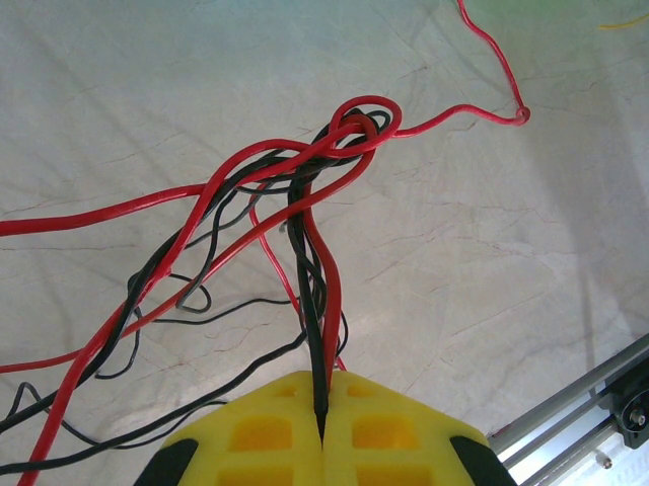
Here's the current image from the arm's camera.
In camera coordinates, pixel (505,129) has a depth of 29.3 cm.
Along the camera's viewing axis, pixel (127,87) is 19.2 cm out.
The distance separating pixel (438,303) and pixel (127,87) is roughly 22.9 cm.
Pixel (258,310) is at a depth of 22.6 cm.
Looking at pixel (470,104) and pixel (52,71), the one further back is pixel (470,104).
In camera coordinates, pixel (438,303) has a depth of 27.8 cm.
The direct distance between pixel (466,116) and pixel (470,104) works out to 0.9 cm.
